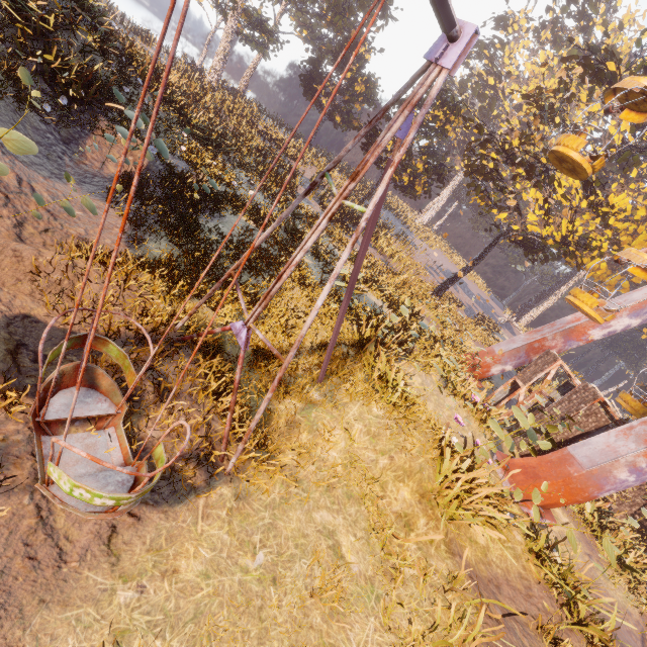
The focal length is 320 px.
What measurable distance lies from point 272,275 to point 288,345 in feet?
10.2

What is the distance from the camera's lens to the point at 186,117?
16328mm

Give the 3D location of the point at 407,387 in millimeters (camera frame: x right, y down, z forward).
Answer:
(2452, 1865, 9398)

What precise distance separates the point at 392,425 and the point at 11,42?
560 inches

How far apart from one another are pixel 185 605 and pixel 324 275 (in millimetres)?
12206

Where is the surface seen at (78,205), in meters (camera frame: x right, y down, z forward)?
(-6.35, -3.05, 8.38)

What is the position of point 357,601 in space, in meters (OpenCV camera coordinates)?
(0.50, 4.09, 4.77)

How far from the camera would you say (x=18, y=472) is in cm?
367

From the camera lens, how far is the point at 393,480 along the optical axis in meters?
7.00

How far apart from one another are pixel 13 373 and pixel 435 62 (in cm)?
630

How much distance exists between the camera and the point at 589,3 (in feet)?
131

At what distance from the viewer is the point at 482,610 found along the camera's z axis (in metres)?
4.74

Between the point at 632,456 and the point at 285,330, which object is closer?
the point at 285,330

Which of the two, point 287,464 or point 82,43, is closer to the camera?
point 287,464

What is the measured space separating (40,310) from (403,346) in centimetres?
1159

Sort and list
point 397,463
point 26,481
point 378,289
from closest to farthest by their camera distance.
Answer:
1. point 26,481
2. point 397,463
3. point 378,289

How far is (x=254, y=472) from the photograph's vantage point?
207 inches

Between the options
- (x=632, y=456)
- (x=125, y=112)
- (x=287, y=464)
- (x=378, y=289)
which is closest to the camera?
(x=287, y=464)

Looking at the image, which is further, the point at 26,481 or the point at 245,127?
the point at 245,127

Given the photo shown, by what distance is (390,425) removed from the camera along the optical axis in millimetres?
7590

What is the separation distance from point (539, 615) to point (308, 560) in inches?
212

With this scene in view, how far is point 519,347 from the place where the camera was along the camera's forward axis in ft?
57.1

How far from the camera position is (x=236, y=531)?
14.8ft
